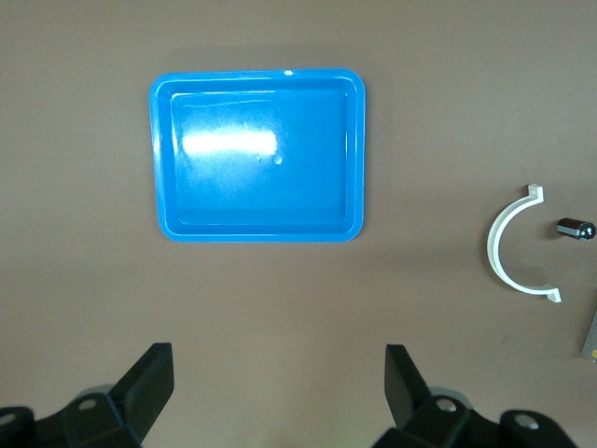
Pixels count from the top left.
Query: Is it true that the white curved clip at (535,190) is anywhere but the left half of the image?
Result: yes
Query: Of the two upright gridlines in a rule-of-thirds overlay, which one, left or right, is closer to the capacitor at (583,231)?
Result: right
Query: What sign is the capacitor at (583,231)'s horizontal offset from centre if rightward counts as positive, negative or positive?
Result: positive
